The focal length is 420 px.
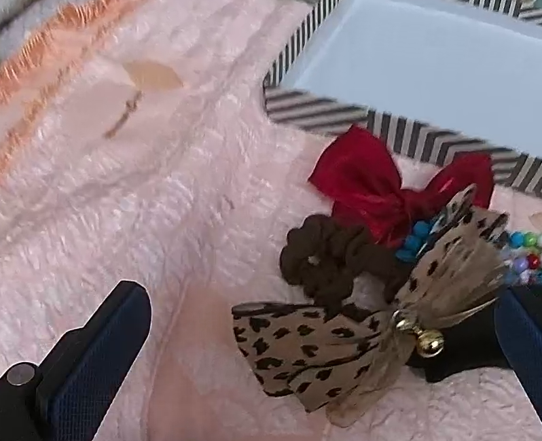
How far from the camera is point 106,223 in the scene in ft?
0.797

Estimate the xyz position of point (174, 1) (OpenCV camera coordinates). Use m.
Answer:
(-0.114, -0.241, 0.417)

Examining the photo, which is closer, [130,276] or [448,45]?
[130,276]

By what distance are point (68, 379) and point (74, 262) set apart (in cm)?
17.9

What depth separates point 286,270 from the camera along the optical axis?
0.715 ft

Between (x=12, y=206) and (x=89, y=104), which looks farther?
(x=89, y=104)

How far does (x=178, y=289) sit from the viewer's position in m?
0.225

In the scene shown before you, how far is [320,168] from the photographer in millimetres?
239

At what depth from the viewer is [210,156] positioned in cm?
26.0

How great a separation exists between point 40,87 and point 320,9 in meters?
0.287

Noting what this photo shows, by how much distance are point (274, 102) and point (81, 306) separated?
0.608 ft

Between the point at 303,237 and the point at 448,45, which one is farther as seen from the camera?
the point at 448,45

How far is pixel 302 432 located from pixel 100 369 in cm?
13.2

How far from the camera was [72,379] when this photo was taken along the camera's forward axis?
0.238ft

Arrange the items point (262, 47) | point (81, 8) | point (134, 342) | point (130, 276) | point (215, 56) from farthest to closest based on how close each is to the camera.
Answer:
point (81, 8) > point (215, 56) > point (262, 47) > point (130, 276) > point (134, 342)

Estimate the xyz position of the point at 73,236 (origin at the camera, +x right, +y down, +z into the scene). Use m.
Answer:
(-0.123, 0.012, 0.240)

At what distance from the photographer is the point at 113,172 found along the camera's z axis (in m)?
0.288

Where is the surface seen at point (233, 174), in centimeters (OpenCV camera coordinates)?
(-2.4, -2.9, 26.9)

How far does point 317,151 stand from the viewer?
0.283 metres

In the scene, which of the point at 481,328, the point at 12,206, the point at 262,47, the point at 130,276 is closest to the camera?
the point at 481,328

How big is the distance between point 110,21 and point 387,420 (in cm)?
46.6

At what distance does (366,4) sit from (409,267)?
31.6 centimetres

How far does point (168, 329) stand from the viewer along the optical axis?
21.6 centimetres
